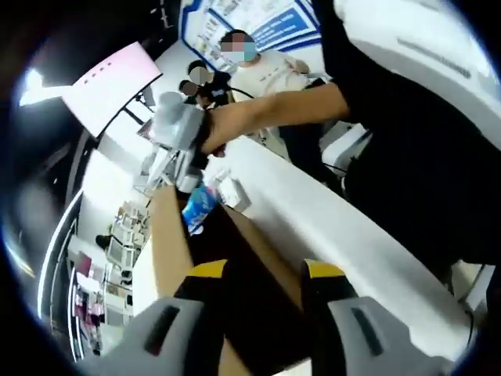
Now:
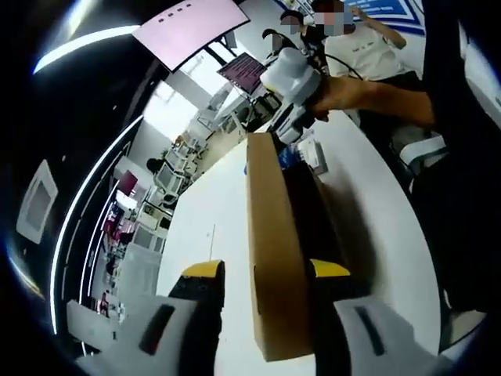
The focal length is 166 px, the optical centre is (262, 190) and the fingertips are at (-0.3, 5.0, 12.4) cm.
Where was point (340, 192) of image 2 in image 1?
[268, 220]
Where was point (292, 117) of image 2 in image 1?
[184, 164]
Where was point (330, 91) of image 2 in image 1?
[216, 123]
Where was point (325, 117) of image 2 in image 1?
[221, 153]
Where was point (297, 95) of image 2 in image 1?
[181, 140]
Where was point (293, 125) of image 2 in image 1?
[188, 172]
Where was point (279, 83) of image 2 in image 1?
[162, 134]
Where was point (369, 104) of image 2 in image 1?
[268, 120]
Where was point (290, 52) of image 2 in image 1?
[165, 98]
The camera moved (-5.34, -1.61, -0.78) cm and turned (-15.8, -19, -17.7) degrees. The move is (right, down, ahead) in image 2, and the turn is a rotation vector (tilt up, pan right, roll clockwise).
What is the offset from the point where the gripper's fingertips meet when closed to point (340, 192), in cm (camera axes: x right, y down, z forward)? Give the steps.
Match in image 1: (268, 220)
Lens distortion: too large to triangulate
Depth ≈ 32.5 cm
Right of the camera ≈ 16.6 cm
Down from the camera ≈ 0.5 cm
Offset = (right, down, depth) - fingertips = (16.6, 0.5, 32.5) - (-0.3, 5.0, 12.4) = (16.9, -4.5, 20.1) cm
Would closing now pinch that exact spot? no
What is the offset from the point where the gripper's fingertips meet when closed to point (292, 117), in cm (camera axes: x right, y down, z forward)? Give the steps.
Match in image 1: (184, 164)
Lens distortion: too large to triangulate
Depth ≈ 24.2 cm
Right of the camera ≈ 4.7 cm
Down from the camera ≈ -11.4 cm
Offset = (right, down, depth) - fingertips = (4.7, -11.4, 24.2) - (-0.3, 5.0, 12.4) = (5.0, -16.4, 11.8) cm
Would closing now pinch that exact spot? no
